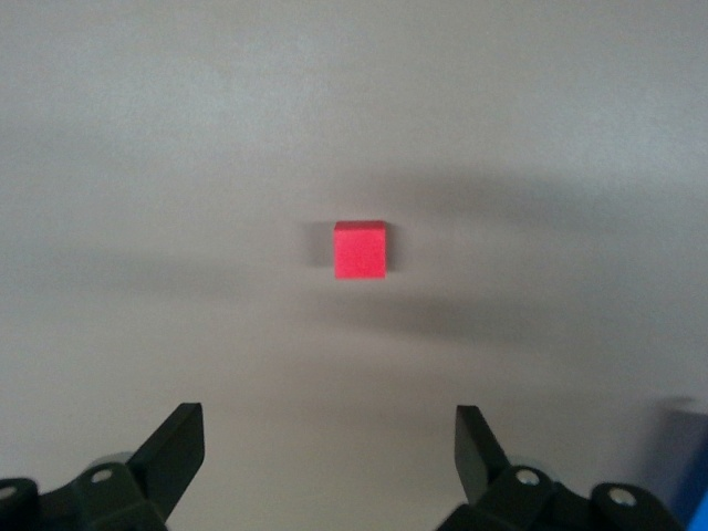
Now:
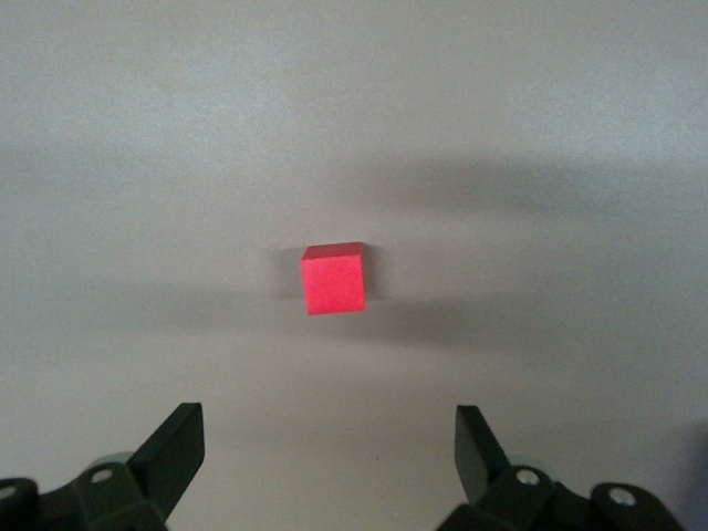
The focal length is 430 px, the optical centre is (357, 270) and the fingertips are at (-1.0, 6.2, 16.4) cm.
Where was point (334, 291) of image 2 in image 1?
[360, 260]
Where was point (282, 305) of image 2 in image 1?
[309, 272]
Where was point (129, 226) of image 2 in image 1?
[180, 193]
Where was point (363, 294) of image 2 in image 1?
[384, 265]
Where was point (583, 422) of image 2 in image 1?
[562, 400]
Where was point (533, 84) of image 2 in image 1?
[541, 93]
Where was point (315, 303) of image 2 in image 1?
[342, 269]
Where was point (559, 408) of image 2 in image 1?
[543, 390]
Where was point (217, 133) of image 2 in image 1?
[266, 116]
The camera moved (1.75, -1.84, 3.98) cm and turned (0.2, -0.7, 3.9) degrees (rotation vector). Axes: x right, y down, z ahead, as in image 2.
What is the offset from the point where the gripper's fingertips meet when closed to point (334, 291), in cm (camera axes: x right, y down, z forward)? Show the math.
Same point in image 1: (360, 260)
Lens distortion: small
With the camera's turn undone = (360, 260) rotated by (-0.2, 0.7, -3.9) degrees = (365, 261)
Disparity in x = 365 − 334 = 31 px
Pixels from centre = 365 − 357 = 8 px
Depth = (focal length × move right − pixels from centre × move ahead) ÷ disparity = (430 × 1.75 − 8 × 3.98) ÷ 31 = (752.5 − 31.84) ÷ 31 = 720.66 ÷ 31 = 23.2 cm
Right of the camera = (x − centre x) × depth ÷ focal length = (334 − 357) × 23.2 ÷ 430 = -1.2 cm
Down from the camera = (y − centre y) × depth ÷ focal length = (291 − 270) × 23.2 ÷ 430 = 1.1 cm
From the fingertips = (right, down, depth) − fingertips = (-1.2, 1.1, 23.2) − (-1.0, 6.2, 16.4) = (-0.2, -5.1, 6.8) cm
Between the fingers? no
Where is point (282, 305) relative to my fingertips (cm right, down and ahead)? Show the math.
Same point in image 1: (309, 272)
Lens distortion: small
With the camera's turn undone = (309, 272) rotated by (-0.2, 0.7, -3.9) degrees = (315, 277)
Disparity in x = 315 − 282 = 33 px
Pixels from centre = 315 − 357 = -42 px
Depth = (focal length × move right − pixels from centre × move ahead) ÷ disparity = (430 × 1.75 − (-42) × 3.98) ÷ 33 = (752.5 − (-167.16)) ÷ 33 = 919.66 ÷ 33 = 27.9 cm
Right of the camera = (x − centre x) × depth ÷ focal length = (282 − 357) × 27.9 ÷ 430 = -4.9 cm
Down from the camera = (y − centre y) × depth ÷ focal length = (305 − 270) × 27.9 ÷ 430 = 2.3 cm
From the fingertips = (right, down, depth) − fingertips = (-4.9, 2.3, 27.9) − (-1.0, 6.2, 16.4) = (-3.9, -3.9, 11.5) cm
Between the fingers? no
